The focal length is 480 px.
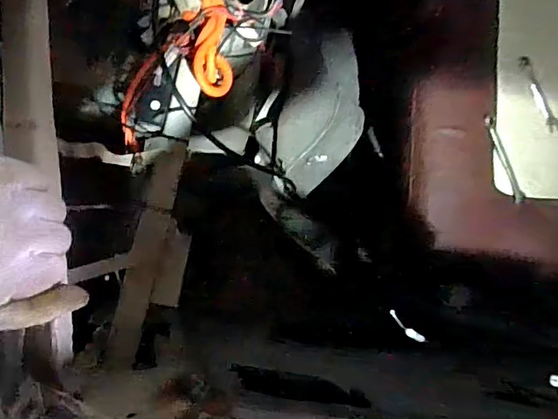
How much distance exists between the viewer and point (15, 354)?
1.078 ft

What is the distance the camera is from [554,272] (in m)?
0.898

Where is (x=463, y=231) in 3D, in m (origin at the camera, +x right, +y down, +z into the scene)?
(0.317, 0.039, 0.911)

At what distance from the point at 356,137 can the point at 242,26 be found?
36.2 cm

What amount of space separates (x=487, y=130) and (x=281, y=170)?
0.341 meters

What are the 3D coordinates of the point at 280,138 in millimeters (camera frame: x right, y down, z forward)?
(-3, -124, 860)

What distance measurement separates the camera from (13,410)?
1.064 feet

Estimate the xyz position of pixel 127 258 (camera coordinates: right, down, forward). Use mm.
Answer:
(-164, 52, 500)

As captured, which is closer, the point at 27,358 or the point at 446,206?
the point at 27,358

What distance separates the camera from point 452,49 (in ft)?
3.030

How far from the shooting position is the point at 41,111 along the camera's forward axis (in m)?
0.353

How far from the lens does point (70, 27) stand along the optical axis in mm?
629

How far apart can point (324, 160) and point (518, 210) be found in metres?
0.349

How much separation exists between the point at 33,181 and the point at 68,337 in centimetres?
12.5

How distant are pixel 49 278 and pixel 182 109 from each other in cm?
28.3

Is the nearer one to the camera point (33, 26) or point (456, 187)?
point (33, 26)

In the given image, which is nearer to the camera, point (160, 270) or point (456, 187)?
point (160, 270)

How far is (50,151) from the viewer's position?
358mm

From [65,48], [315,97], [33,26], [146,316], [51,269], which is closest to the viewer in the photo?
[51,269]

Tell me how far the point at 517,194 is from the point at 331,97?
1.165 feet

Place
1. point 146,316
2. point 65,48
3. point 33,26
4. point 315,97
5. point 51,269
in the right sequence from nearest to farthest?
point 51,269
point 33,26
point 146,316
point 65,48
point 315,97

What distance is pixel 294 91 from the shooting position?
0.859 metres

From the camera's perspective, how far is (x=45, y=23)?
0.357 metres
